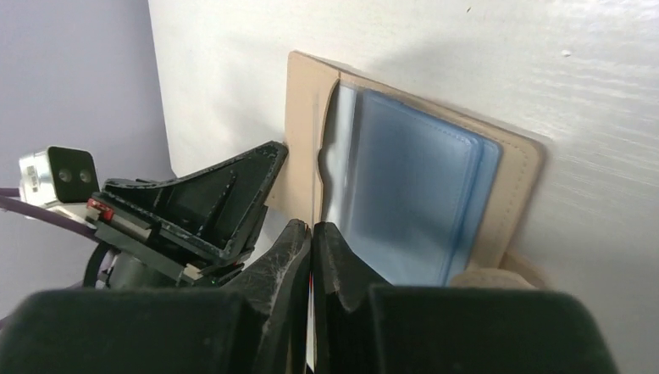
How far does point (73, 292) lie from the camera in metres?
0.034

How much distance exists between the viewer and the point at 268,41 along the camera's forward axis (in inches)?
9.78

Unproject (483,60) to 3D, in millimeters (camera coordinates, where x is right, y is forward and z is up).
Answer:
(54, 130, 45)

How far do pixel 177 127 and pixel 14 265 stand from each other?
0.379 metres

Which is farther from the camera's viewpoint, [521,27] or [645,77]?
[521,27]

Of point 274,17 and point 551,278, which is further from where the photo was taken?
point 274,17

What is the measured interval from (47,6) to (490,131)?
0.613m

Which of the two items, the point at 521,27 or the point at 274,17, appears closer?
the point at 521,27

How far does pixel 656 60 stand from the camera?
9.4cm

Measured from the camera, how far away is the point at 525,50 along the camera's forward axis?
0.118m

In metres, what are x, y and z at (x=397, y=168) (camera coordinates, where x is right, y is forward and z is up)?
(0.032, 0.173, 0.009)

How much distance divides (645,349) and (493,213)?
5.8cm

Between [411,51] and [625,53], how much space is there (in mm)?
74

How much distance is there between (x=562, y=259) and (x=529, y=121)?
0.047 meters

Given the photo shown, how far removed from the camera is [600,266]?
0.115 metres

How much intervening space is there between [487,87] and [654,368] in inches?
3.90

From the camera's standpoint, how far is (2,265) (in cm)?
57.1

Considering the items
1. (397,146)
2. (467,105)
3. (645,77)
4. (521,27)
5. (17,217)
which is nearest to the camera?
(645,77)

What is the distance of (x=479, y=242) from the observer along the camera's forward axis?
0.147 meters

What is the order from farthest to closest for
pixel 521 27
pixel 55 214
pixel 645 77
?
pixel 55 214
pixel 521 27
pixel 645 77

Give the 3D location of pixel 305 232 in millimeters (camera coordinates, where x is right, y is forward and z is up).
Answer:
(-9, 128, -16)

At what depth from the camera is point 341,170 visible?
0.686 ft

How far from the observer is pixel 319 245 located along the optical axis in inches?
4.48
